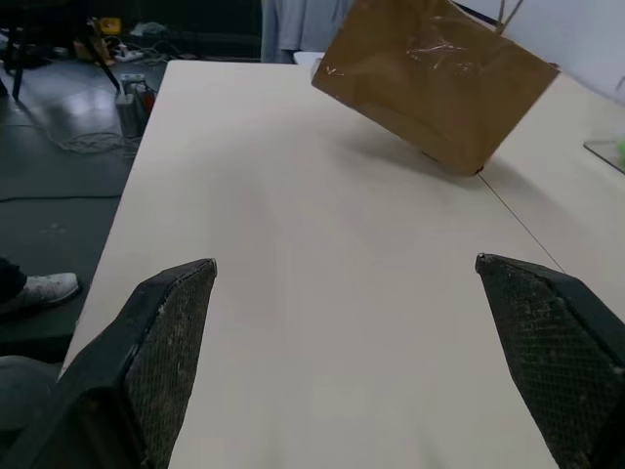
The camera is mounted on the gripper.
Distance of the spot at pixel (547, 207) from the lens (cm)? 40.4 cm.
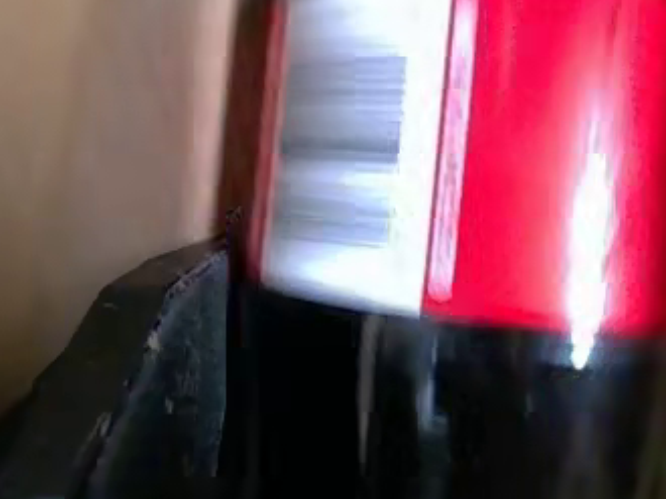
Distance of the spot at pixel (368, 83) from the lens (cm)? 7.6 cm.
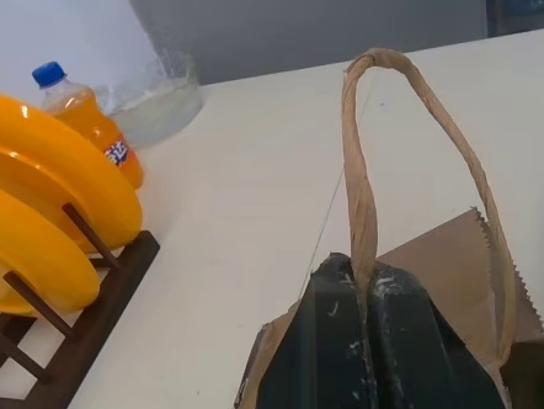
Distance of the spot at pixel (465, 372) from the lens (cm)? 6.0 cm.
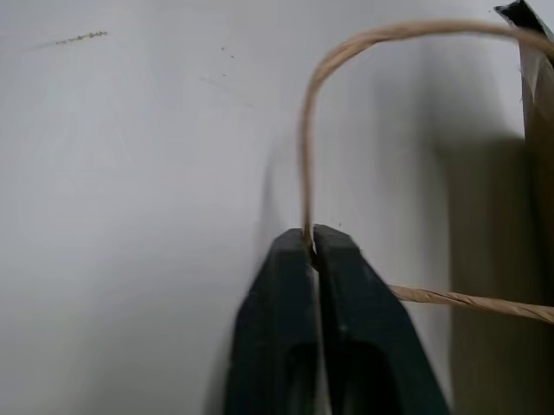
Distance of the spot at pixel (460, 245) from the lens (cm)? 14.3 cm.
